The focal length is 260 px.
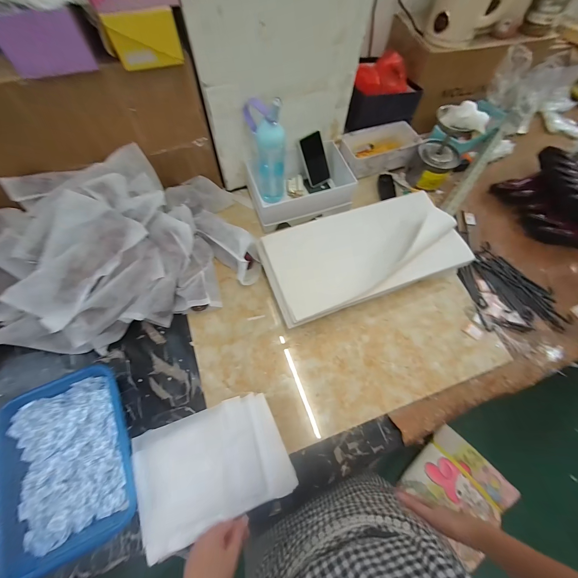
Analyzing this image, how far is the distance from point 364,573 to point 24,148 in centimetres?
104.6

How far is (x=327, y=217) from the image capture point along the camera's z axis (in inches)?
33.53

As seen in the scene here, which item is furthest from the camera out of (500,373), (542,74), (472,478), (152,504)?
(542,74)

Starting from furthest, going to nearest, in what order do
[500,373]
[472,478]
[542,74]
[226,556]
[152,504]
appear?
[542,74] → [472,478] → [500,373] → [152,504] → [226,556]

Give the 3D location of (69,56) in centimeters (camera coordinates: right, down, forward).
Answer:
(-40.9, -43.3, 48.3)

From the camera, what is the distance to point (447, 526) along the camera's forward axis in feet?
1.436

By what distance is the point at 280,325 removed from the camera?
721mm

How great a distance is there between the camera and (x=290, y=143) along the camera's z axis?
0.805 m

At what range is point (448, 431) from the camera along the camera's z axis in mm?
833

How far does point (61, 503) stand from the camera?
0.557 metres

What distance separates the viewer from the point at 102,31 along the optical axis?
0.466 metres

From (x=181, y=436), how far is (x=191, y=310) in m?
0.302

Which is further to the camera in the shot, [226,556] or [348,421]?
[348,421]

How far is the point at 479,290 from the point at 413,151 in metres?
0.525

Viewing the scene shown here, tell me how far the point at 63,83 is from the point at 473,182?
1156 mm

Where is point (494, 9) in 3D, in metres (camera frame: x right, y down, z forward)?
(0.590, -0.803, 0.745)

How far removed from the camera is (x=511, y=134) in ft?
3.529

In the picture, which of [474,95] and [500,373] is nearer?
[500,373]

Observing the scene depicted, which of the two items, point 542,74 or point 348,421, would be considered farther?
point 542,74

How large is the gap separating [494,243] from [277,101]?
2.800 feet

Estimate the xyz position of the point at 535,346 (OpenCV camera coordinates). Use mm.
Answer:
(690, 161, 728)

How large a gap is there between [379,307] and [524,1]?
99.8 centimetres

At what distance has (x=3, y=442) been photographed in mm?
551
